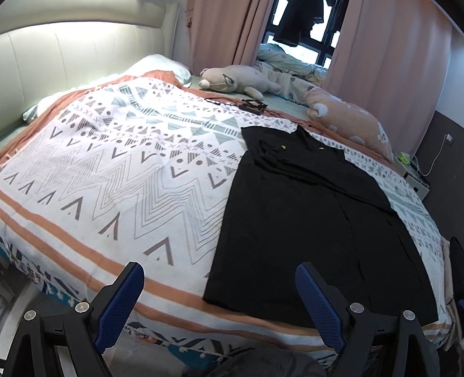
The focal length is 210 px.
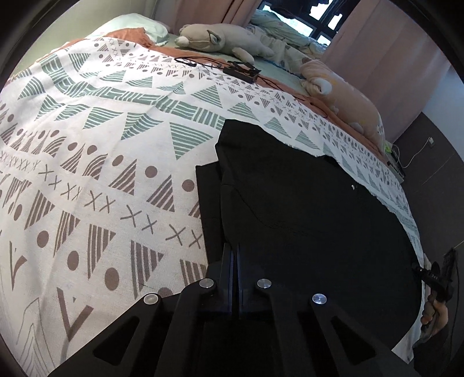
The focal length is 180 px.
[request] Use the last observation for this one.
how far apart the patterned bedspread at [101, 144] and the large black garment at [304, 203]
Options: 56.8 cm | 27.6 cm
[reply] 27.6 cm
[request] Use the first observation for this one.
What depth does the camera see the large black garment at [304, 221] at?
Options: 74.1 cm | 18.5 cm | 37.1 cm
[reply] 37.1 cm
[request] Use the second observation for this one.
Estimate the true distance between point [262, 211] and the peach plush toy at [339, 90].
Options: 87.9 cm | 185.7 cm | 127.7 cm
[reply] 87.9 cm
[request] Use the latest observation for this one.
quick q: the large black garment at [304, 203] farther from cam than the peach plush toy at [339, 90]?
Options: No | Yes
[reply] No
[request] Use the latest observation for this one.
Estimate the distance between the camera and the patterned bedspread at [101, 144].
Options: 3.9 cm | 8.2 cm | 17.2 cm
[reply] 17.2 cm
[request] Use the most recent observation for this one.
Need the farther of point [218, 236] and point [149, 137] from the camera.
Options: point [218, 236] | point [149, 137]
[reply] point [149, 137]
